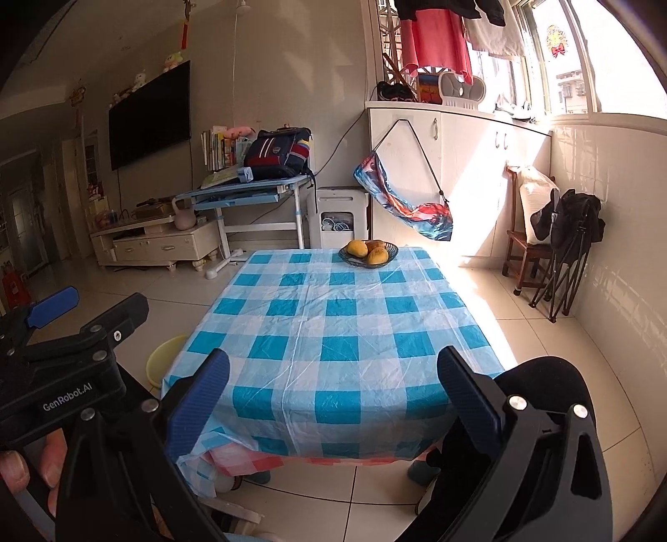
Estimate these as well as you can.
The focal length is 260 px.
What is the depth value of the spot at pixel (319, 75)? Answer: Approx. 1.274 meters.
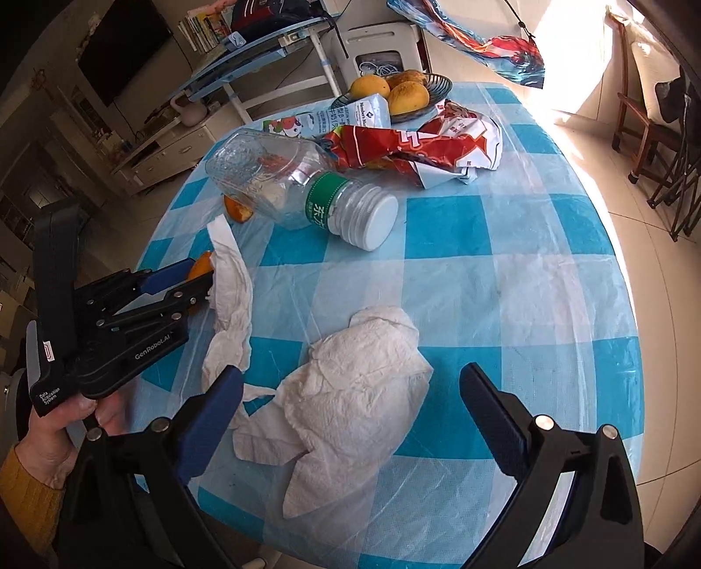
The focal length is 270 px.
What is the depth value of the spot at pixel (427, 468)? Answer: Approx. 0.100 meters.
